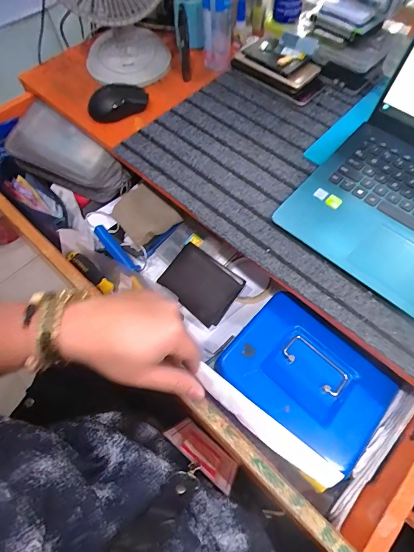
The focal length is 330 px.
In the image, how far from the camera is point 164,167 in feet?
1.65

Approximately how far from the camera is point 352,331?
1.240 feet

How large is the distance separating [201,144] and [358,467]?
0.49 meters

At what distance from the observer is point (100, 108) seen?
0.53 meters

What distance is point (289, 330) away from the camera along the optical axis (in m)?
0.45

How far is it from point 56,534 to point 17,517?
0.109 feet

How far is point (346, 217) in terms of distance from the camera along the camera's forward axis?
0.43m

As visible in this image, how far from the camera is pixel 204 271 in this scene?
1.786ft

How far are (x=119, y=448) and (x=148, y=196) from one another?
0.41m

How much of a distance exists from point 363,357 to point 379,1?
1.727 ft

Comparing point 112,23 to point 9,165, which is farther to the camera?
point 9,165

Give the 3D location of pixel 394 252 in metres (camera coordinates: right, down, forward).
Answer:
(0.229, -0.029, 0.406)

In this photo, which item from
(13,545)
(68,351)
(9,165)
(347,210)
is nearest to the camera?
(13,545)

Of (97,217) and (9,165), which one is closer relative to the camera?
(97,217)

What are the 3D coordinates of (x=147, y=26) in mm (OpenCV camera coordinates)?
(-113, -470, 625)

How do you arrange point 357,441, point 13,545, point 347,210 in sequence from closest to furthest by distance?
point 13,545
point 357,441
point 347,210

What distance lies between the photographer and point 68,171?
2.102ft

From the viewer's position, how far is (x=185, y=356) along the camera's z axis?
0.33 metres

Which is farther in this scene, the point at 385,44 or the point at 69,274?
the point at 385,44

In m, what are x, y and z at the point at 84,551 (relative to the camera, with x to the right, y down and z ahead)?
(-0.088, 0.198, 0.239)

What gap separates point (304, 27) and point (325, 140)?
252 mm

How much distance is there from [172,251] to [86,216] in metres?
0.17

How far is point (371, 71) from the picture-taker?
21.39 inches
